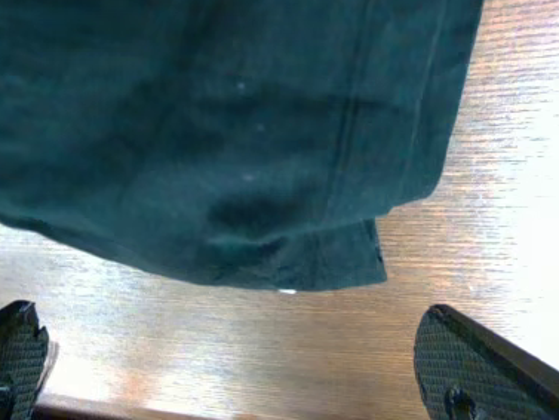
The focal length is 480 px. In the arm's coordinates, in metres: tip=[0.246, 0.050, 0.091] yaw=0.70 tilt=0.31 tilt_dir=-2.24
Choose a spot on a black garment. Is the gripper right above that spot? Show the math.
Black garment: pixel (141, 70)
Going straight down, the gripper lands at: (309, 125)
Offset right in the image: about -0.069 m
Offset up in the image: about 0.014 m
Image right, in the arm's axes = (cos(yaw), sin(yaw)) = (cos(0.70), sin(0.70)) = (0.765, 0.644)
Image up, in the arm's axes = (-sin(yaw), cos(yaw)) = (-0.644, 0.765)
Move = offset right * image right + offset up * image up = -0.069 * (0.765, 0.644) + 0.014 * (-0.644, 0.765) = (-0.062, -0.034) m
New position = tip + move = (0.246, 0.050) + (-0.062, -0.034) = (0.184, 0.016) m
Length of the move = sqrt((-0.062)^2 + (-0.034)^2) = 0.071 m
Lined up (within 0.02 m)? 0.071 >= 0.02, so no
